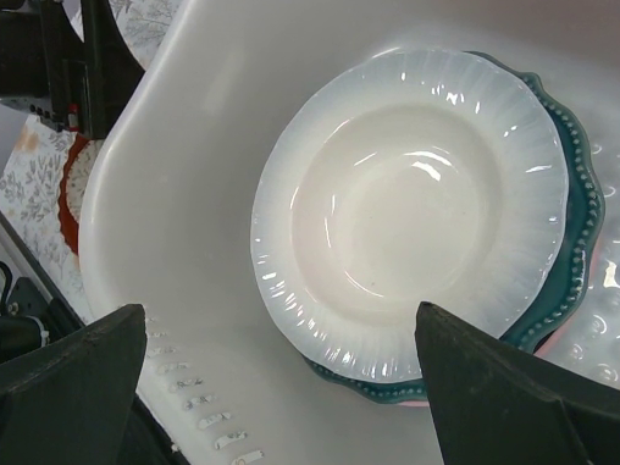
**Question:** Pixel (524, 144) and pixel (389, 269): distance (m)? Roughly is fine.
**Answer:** 0.10 metres or so.

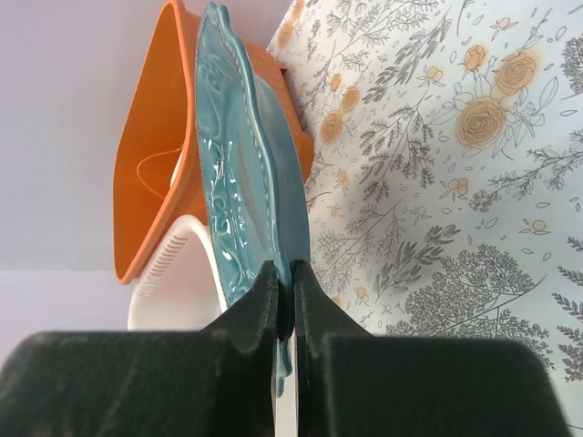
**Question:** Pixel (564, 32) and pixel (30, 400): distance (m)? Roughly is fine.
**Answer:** 0.33 metres or so.

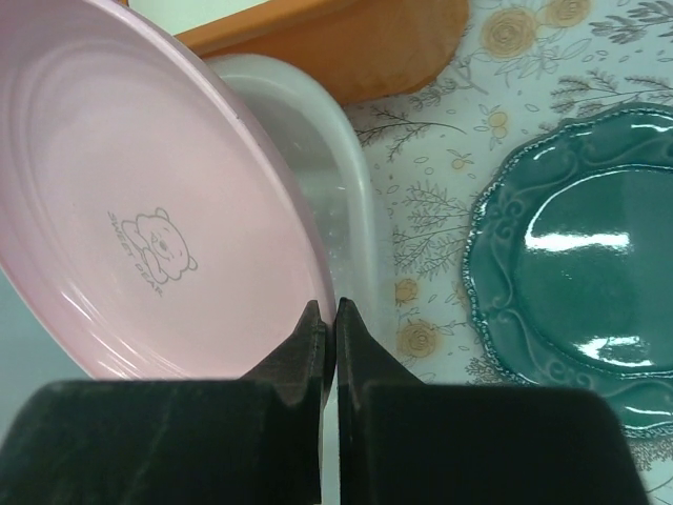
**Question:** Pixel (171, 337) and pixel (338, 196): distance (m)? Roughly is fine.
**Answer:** 0.19 metres or so.

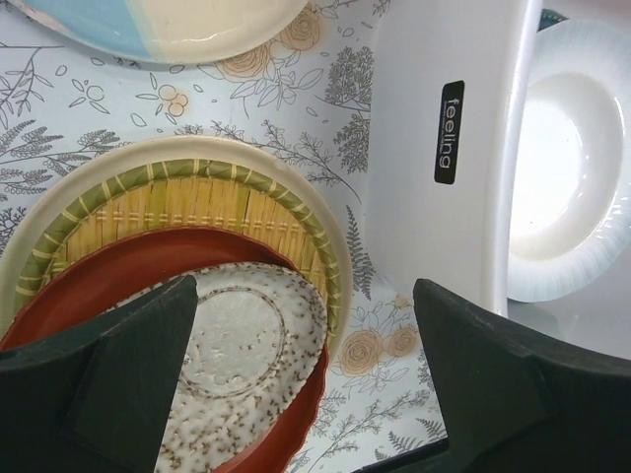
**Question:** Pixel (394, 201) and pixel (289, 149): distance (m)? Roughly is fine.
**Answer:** 0.08 metres or so.

